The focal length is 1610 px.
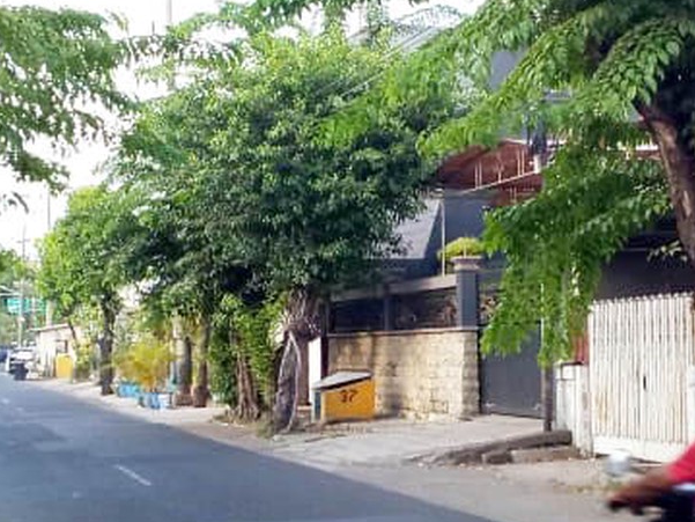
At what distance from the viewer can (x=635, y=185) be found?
14392 millimetres

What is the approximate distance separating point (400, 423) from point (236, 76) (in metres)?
6.61

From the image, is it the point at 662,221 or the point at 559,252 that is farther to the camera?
the point at 662,221

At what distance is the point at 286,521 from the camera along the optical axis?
14658 mm

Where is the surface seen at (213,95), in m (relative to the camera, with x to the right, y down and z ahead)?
(-2.20, -2.72, 26.83)

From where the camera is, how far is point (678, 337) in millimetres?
17691

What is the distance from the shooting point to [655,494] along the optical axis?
6.44 metres

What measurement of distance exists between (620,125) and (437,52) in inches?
97.7

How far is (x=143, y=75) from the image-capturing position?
17.3 m

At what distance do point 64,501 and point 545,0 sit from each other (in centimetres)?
864

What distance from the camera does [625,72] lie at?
11.4 m

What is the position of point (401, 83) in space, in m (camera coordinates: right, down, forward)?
(0.41, -1.33, 12.22)

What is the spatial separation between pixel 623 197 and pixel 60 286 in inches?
1338

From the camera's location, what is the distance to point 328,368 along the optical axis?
1384 inches

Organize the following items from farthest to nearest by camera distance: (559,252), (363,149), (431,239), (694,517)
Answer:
(431,239) → (363,149) → (559,252) → (694,517)

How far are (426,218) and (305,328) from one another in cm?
399

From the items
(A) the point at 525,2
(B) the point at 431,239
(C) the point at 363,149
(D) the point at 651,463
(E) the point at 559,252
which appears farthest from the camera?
(B) the point at 431,239

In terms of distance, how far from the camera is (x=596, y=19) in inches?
464

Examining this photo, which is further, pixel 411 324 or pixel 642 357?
pixel 411 324

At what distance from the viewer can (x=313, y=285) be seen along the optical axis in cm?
2800

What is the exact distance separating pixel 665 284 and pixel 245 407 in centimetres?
1379

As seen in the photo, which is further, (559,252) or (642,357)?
(642,357)

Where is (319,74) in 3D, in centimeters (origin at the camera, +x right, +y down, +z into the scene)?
(-45, -306, 2677)
